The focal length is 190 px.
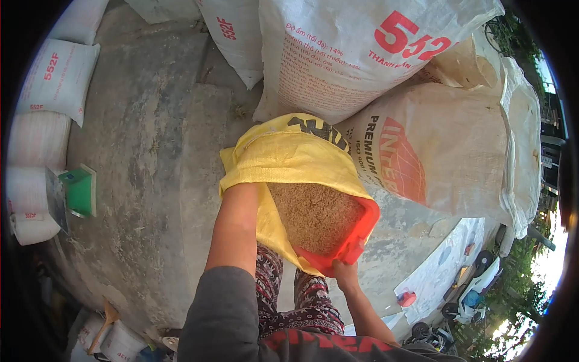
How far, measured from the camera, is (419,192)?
1.138 feet

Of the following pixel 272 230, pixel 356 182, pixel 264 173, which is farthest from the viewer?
pixel 356 182

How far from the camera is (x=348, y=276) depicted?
36.9 centimetres

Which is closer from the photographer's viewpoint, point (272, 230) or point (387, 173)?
point (272, 230)

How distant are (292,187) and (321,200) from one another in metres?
0.089

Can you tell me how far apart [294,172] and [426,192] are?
284 millimetres

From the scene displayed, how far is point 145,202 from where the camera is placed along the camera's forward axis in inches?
32.02

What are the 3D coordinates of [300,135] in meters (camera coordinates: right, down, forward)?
(0.024, -0.117, 0.428)

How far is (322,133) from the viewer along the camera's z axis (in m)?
0.492

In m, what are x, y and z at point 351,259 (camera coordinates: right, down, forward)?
(0.109, 0.133, 0.299)

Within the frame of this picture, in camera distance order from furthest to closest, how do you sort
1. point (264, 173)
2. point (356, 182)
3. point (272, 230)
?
point (356, 182), point (272, 230), point (264, 173)

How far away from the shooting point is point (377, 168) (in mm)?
491

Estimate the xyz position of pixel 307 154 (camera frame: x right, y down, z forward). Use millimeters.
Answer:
(36, -67, 392)

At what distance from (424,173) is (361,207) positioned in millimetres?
221

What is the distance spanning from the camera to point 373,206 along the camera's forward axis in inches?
17.01

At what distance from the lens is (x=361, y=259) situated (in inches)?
50.52

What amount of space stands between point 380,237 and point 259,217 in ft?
4.028

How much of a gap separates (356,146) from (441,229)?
184.1cm

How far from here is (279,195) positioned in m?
0.522

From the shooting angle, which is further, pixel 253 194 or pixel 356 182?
pixel 356 182

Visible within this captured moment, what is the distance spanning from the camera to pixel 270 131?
437 mm

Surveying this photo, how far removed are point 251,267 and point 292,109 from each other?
1.583 ft
